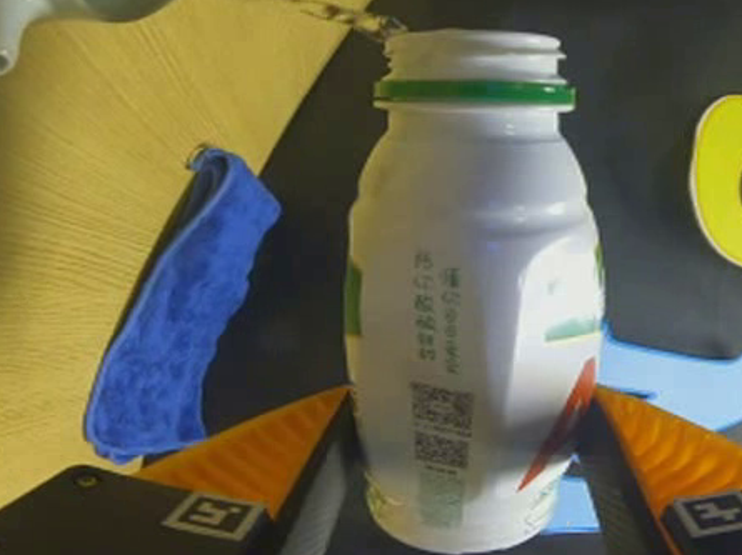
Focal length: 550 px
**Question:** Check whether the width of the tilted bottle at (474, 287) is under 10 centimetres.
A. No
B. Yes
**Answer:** B

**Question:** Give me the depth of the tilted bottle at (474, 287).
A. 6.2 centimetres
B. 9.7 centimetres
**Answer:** B

